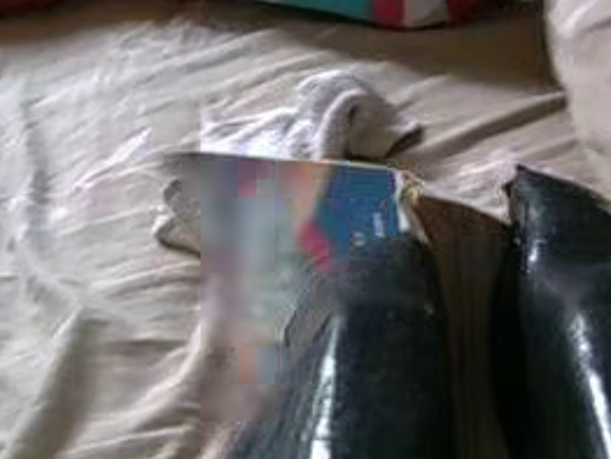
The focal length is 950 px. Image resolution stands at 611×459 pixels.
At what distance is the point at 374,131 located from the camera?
650 mm

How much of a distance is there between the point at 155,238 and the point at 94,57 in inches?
12.19

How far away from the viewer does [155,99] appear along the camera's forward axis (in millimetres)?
812

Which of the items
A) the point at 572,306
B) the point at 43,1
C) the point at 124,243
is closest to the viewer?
the point at 572,306

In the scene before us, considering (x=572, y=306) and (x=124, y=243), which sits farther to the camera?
(x=124, y=243)

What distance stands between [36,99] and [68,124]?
73 millimetres

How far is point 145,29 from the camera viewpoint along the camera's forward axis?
36.04 inches

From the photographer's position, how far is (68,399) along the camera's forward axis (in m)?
0.541

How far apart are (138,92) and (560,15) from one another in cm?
39.2

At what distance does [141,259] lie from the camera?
64.6 centimetres

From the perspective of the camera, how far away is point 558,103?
0.619 meters

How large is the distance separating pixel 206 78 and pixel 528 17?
280 millimetres

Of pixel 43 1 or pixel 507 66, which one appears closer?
pixel 507 66

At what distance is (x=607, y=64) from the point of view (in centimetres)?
51.5

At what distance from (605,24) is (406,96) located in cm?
19.3

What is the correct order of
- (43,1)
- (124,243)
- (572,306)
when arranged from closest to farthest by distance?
1. (572,306)
2. (124,243)
3. (43,1)

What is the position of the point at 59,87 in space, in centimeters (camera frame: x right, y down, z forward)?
(-22.2, -12.9, 87.7)

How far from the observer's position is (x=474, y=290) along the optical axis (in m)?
0.090

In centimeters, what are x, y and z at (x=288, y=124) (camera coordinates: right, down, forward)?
(-1.2, -7.7, 69.0)

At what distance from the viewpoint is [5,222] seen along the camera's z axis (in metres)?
0.738

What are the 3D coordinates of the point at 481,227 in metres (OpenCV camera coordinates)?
(0.018, 0.000, 0.094)

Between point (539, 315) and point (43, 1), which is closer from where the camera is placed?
point (539, 315)
